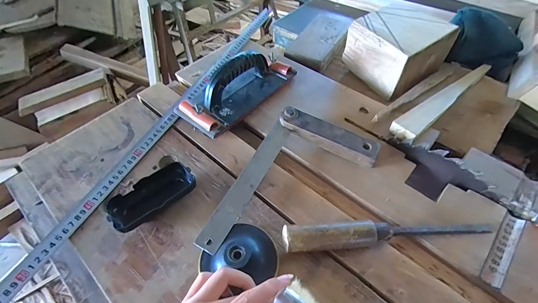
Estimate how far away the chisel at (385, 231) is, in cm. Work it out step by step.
Opposite edges: (282, 238), (492, 227)
True size: about 24.8 cm
Size in the image = sqrt((492 - 282)^2 + (238 - 227)^2) = 210 px
Focal length: about 280 px
Distance from the camera = focal length * true size / size in the image = 280 * 24.8 / 210 = 33.1 cm
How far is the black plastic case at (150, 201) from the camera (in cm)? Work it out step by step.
Opposite edges: (110, 221), (190, 169)
True size: about 12.8 cm
Size in the image = sqrt((190 - 110)^2 + (221 - 169)^2) = 95 px
Distance from the camera = focal length * true size / size in the image = 280 * 12.8 / 95 = 37.7 cm
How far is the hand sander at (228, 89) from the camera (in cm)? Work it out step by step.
Opposite edges: (195, 127), (276, 61)
True size: about 18.2 cm
Size in the image = sqrt((276 - 195)^2 + (127 - 61)^2) = 104 px
Distance from the camera = focal length * true size / size in the image = 280 * 18.2 / 104 = 49.0 cm
